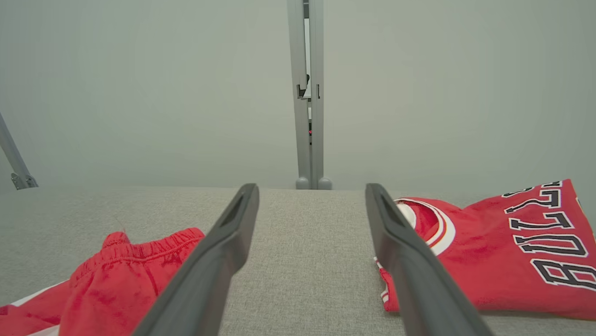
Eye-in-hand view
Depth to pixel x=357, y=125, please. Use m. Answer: Maybe 0.679 m.
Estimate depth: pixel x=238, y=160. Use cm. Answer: 77.5 cm, roughly.
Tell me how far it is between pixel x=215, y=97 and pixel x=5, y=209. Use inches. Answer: roughly 18.3 in
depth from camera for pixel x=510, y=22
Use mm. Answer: Approximately 538 mm.
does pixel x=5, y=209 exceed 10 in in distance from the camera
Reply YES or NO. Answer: YES
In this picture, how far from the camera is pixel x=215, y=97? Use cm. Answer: About 70.7 cm from the camera.
